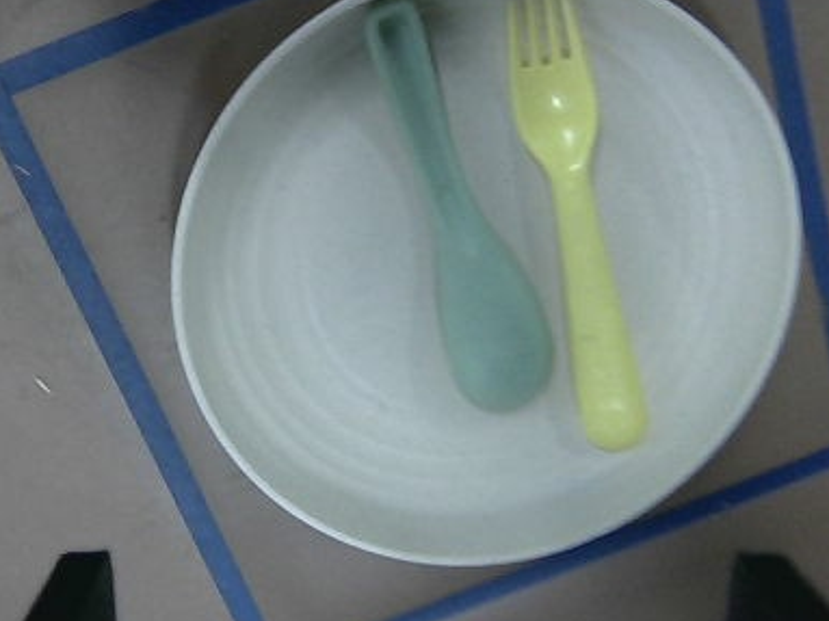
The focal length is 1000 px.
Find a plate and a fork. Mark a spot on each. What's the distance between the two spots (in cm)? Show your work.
Plate: at (306, 332), depth ≈ 31.3 cm
Fork: at (553, 78), depth ≈ 29.1 cm
Difference across the image ≈ 10.4 cm
Depth difference = 31.3 − 29.1 = 2.2 cm
Straight-line distance = √(difference across the image² + depth difference²) = √(10.4² + 2.2²) = 10.6 cm
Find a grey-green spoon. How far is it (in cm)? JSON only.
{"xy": [498, 347], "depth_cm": 32.4}
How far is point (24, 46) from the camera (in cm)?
27.4
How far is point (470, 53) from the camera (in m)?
0.292
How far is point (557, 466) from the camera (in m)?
0.342
